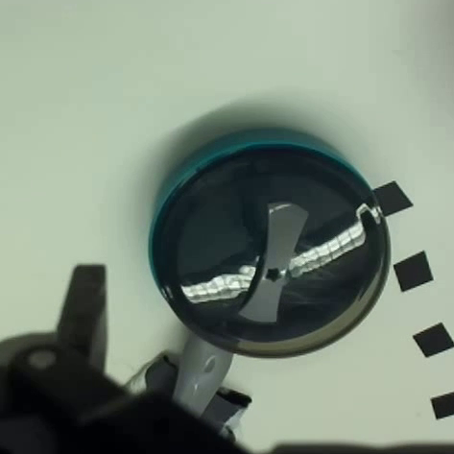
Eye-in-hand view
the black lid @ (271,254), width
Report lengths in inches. about 4.4 inches
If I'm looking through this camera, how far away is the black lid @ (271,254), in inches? about 13.2 inches
